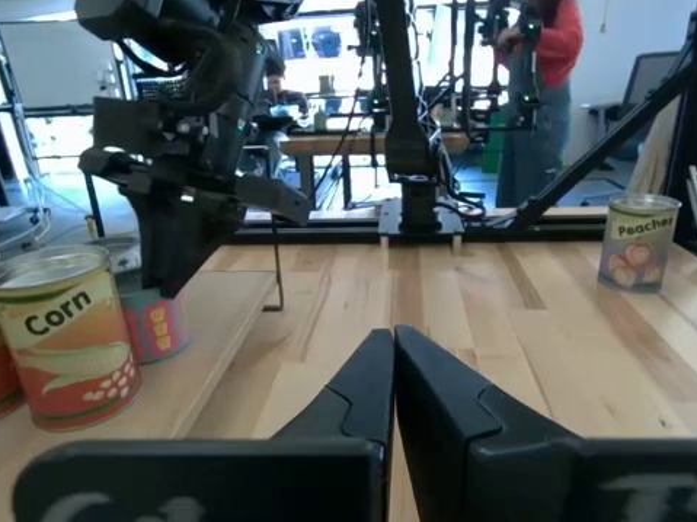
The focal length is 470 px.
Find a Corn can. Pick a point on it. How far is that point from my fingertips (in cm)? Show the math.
Where the fingertips would meet: pixel (390, 347), depth ~ 11.0 cm
Corn can: pixel (53, 294), depth ~ 26.2 cm
Forward = object depth - fingertip depth = 26.2 - 11.0 = 15.2 cm
Right of the fingertips ~ -17.5 cm
Down from the fingertips ~ -0.2 cm
Distance = sqrt(forward**2 + right**2 + down**2) = sqrt(15.2**2 + (-17.5)**2 + (-0.2)**2) = 23.2 cm
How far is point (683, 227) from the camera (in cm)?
64.7
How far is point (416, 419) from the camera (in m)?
0.083
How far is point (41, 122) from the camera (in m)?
3.647
